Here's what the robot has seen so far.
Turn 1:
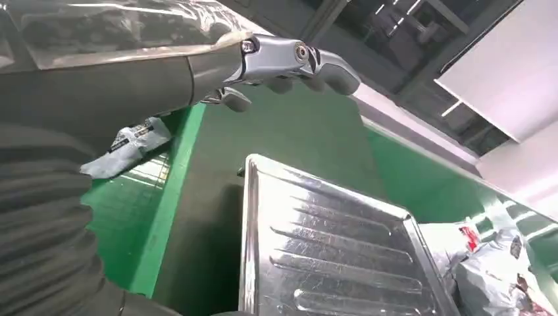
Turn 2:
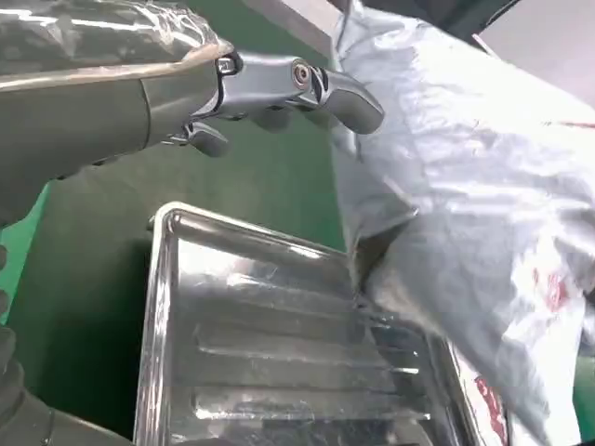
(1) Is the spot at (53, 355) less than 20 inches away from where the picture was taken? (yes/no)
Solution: Yes.
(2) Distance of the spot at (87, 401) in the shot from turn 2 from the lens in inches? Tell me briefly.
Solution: It's 11.6 inches away.
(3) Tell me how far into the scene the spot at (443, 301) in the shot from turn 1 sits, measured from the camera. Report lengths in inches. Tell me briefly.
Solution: Close to 17.0 inches.
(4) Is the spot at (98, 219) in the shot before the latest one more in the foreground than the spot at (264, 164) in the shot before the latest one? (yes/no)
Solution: Yes.
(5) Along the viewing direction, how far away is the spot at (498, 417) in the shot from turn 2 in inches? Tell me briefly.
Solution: It's 23.1 inches away.
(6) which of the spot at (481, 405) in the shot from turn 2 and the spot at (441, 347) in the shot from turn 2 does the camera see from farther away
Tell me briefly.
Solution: I think the spot at (481, 405) in the shot from turn 2.
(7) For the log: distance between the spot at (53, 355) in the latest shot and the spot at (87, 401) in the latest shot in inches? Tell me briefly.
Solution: 1.7 inches
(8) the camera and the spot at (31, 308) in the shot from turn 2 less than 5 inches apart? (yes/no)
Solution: No.
